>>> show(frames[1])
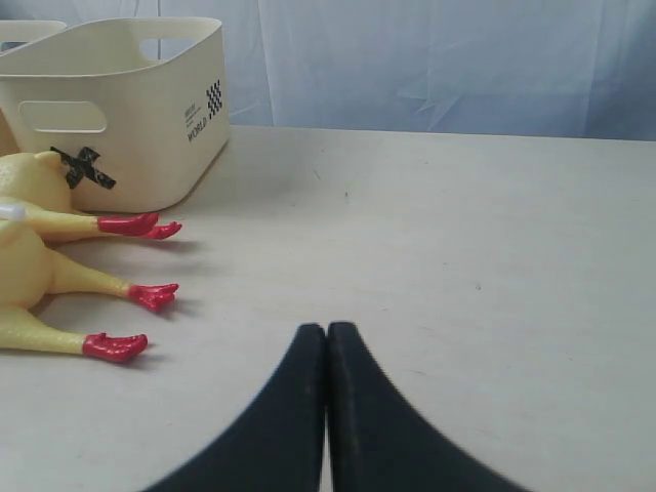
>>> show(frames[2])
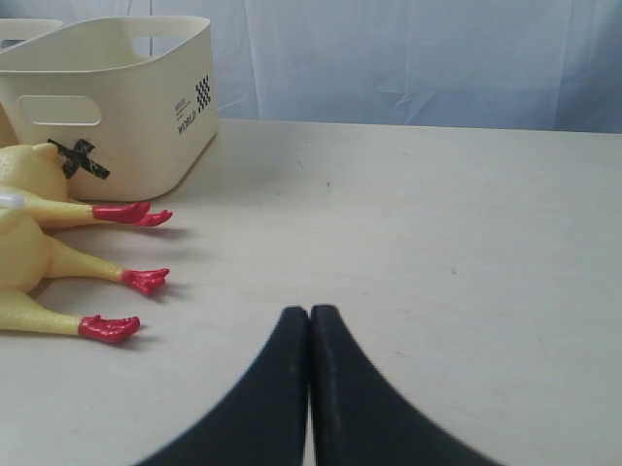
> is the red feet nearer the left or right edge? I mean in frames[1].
left
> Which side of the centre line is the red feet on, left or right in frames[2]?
left
